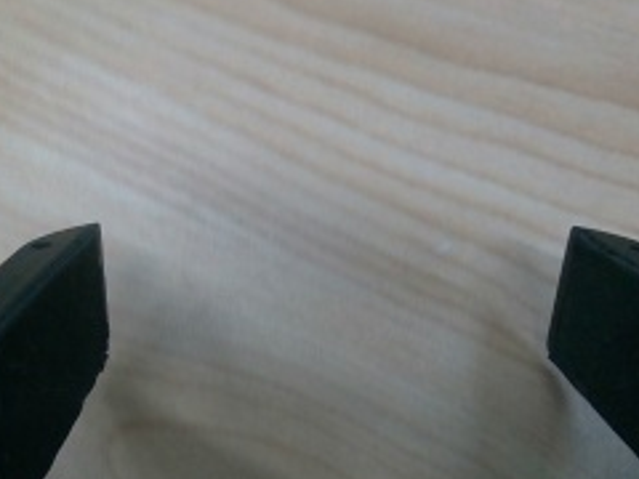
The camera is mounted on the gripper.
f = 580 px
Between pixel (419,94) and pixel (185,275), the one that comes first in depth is pixel (185,275).
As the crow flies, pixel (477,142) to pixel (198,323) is 7.3 cm.
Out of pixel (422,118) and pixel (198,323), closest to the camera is pixel (198,323).
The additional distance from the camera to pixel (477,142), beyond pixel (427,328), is 2.2 cm.
